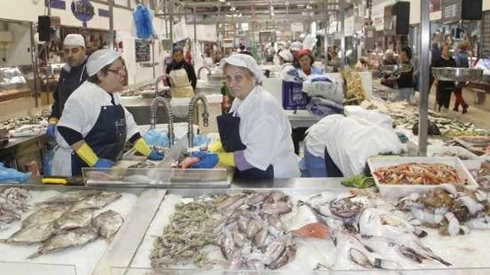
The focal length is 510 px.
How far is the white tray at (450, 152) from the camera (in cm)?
369.3
